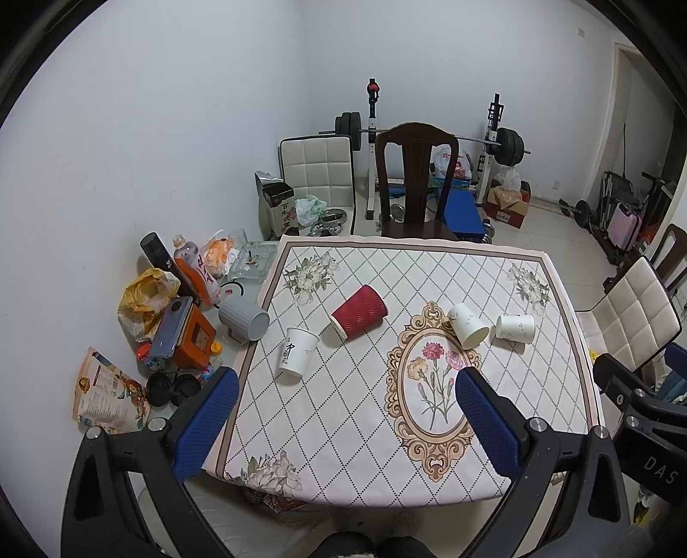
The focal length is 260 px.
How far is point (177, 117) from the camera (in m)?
0.51
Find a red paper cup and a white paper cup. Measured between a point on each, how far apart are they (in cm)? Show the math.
Red paper cup: pixel (363, 310), depth ~ 53.6 cm
White paper cup: pixel (471, 330), depth ~ 48.7 cm
Gap across the image ~ 22.0 cm
Depth gap = 53.6 - 48.7 = 4.9 cm
Straight-line distance = sqrt(gap across the image**2 + depth gap**2) = sqrt(22.0**2 + 4.9**2) = 22.5 cm
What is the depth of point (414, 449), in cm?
40.5
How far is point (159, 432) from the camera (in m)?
0.06
